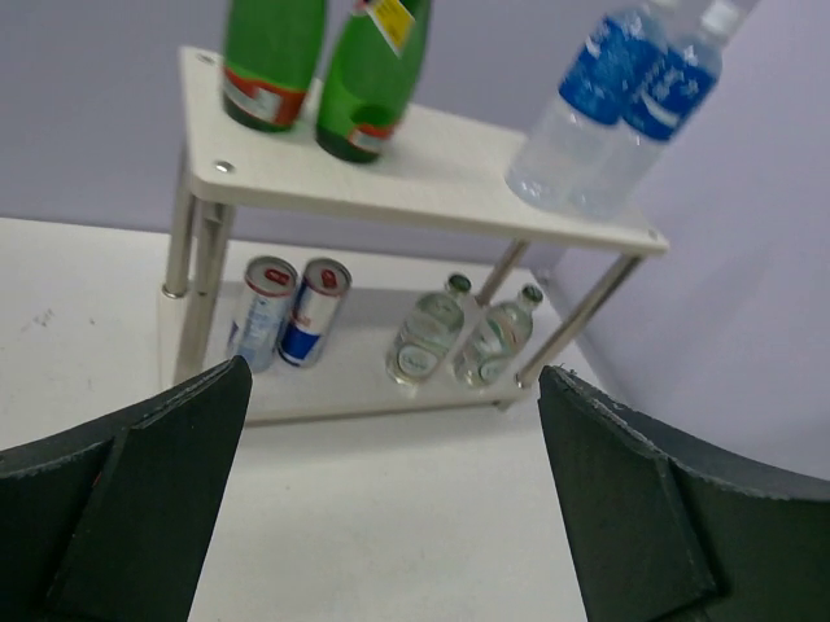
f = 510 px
| distance camera to the can at column 327, row 279 | 53.3 centimeters |
| the green bottle at column 372, row 77 depth along approach from fingertips | 28.0 centimeters |
| the small bottle at column 431, row 329 camera depth | 59.0 centimeters |
| side offset from the fingertips to the small bottle at column 431, row 329 | 2.3 centimeters right |
| the green bottle at column 372, row 77 side relative to gripper (left/right) | left |
| side shift to align with the can at column 327, row 279 | 8.8 centimeters left |
